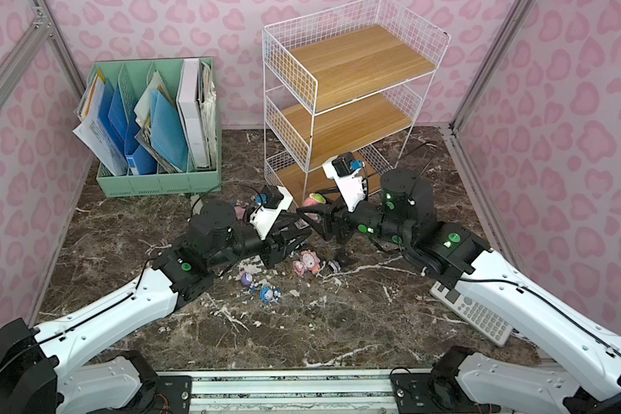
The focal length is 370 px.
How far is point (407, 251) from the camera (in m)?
0.547
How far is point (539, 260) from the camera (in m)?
0.932
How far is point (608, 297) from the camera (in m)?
0.746
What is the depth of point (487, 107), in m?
1.129
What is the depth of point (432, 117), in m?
1.253
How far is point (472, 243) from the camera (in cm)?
51.9
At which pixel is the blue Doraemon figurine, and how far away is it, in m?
(268, 294), 0.859 m
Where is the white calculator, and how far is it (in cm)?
(469, 320), 82.0 cm
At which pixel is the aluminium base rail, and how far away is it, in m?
(168, 395), 0.747 m
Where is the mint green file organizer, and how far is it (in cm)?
(169, 182), 103.1 cm
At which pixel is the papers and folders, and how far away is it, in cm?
(163, 133), 95.7 cm
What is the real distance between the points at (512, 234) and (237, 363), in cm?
80.8
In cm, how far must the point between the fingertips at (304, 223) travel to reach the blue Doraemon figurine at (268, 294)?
24.7
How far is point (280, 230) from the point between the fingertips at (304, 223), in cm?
8.2
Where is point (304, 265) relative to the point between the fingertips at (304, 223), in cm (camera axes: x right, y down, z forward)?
2.1, 13.3, 18.5
